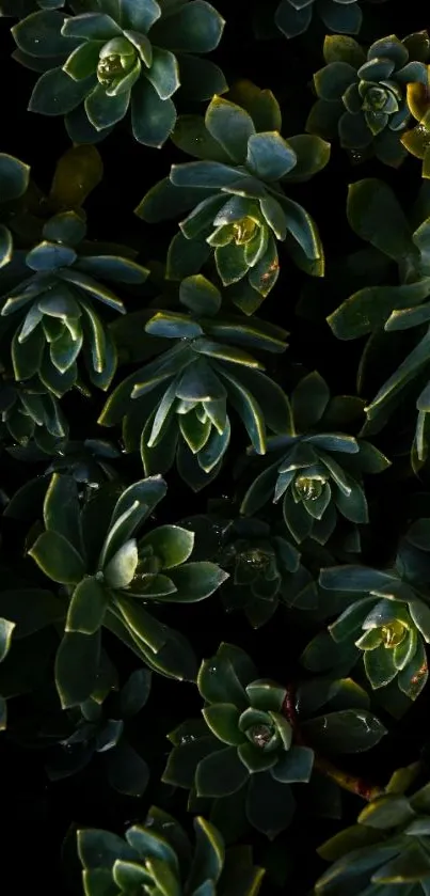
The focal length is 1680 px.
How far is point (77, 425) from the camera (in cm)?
74.6
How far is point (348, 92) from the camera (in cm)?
71.0
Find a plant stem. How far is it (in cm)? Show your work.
Location: (325, 764)
Endpoints: (283, 704), (367, 800)
Span in pixels = sqrt((367 - 283)^2 + (800 - 704)^2) = 128 px
Real span ≈ 5.3 cm
Depth = focal length * real span / span in pixels = 1680 * 5.3 / 128 = 69.6 cm
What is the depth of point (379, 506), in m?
0.765
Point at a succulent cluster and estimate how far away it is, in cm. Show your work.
Location: (239, 193)
Endpoints: (239, 84), (250, 311)
Span in pixels = sqrt((250 - 239)^2 + (311 - 84)^2) = 227 px
Real span ≈ 9.3 cm
Depth = focal length * real span / span in pixels = 1680 * 9.3 / 227 = 68.8 cm
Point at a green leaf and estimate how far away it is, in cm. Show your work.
Location: (345, 731)
Endpoints: (303, 732), (384, 727)
Span in pixels = sqrt((384 - 303)^2 + (732 - 727)^2) = 81 px
Real span ≈ 3.4 cm
Depth = focal length * real span / span in pixels = 1680 * 3.4 / 81 = 70.5 cm
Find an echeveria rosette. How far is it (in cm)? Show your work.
Location: (116, 578)
Endpoints: (101, 486), (146, 663)
Span in pixels = sqrt((146 - 101)^2 + (663 - 486)^2) = 183 px
Real span ≈ 7.4 cm
Depth = focal length * real span / span in pixels = 1680 * 7.4 / 183 = 67.9 cm
